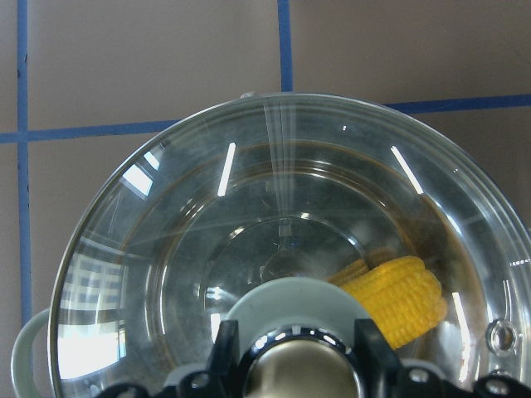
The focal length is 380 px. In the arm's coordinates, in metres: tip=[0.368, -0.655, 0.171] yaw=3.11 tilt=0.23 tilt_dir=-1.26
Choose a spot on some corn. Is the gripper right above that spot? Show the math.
Corn: pixel (399, 292)
Going straight down, the gripper lands at: (296, 340)
Gap right in the image ≈ 0.060 m
Gap up in the image ≈ 0.011 m
Image right, in the arm's axes = (cos(yaw), sin(yaw)) = (cos(3.11), sin(3.11)) = (-1.000, 0.032)
Image up, in the arm's axes = (-sin(yaw), cos(yaw)) = (-0.032, -1.000)
Move = gap right · image right + gap up · image up = 0.060 · (-1.000, 0.032) + 0.011 · (-0.032, -1.000) = (-0.060, -0.009) m
Target = tip + move = (0.368, -0.655) + (-0.060, -0.009) = (0.308, -0.664) m
Length of the move = √((-0.060)² + (-0.009)²) = 0.061 m
Lined up (within 0.02 m)? 0.061 ≥ 0.02, so no
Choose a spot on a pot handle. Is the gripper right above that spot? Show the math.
Pot handle: pixel (22, 381)
Going straight down, the gripper lands at: (296, 340)
Gap right in the image ≈ -0.152 m
Gap up in the image ≈ -0.033 m
Image right, in the arm's axes = (cos(yaw), sin(yaw)) = (cos(3.11), sin(3.11)) = (-1.000, 0.032)
Image up, in the arm's axes = (-sin(yaw), cos(yaw)) = (-0.032, -1.000)
Move = gap right · image right + gap up · image up = -0.152 · (-1.000, 0.032) + (-0.033) · (-0.032, -1.000) = (0.153, 0.028) m
Target = tip + move = (0.368, -0.655) + (0.153, 0.028) = (0.521, -0.627) m
Length of the move = √(0.153² + 0.028²) = 0.156 m
Lined up (within 0.02 m)? 0.156 ≥ 0.02, so no
